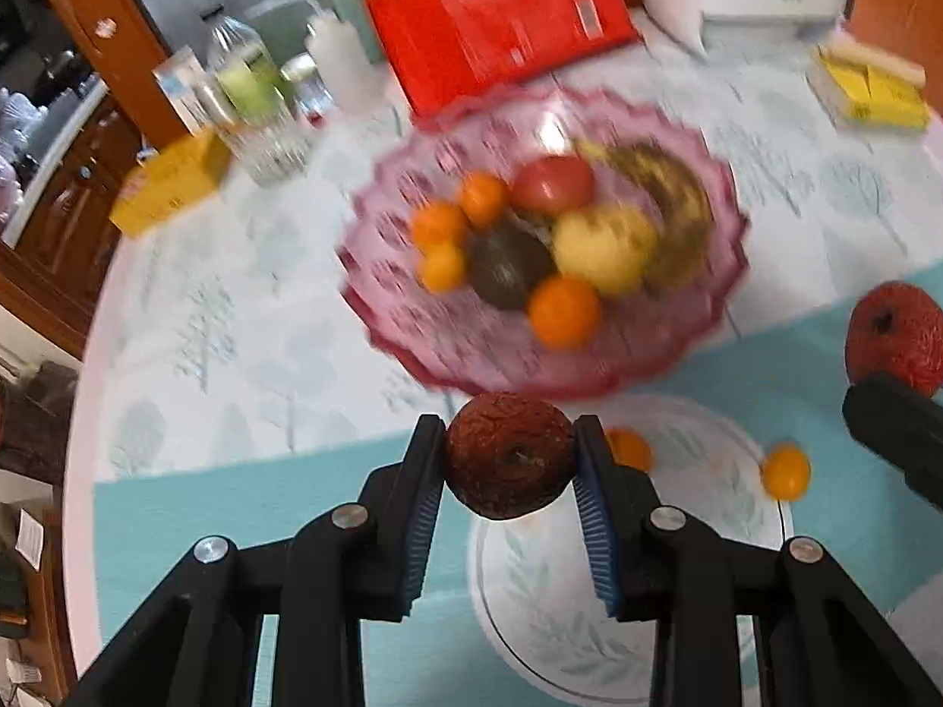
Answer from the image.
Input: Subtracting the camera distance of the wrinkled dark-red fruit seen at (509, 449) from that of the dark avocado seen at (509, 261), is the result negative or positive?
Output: Positive.
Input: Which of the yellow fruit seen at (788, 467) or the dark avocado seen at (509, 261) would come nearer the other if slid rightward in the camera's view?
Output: The dark avocado.
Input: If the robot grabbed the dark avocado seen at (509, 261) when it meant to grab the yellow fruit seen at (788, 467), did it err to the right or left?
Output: Left.
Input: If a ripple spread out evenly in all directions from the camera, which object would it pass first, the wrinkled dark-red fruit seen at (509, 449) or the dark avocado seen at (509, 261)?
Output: The wrinkled dark-red fruit.
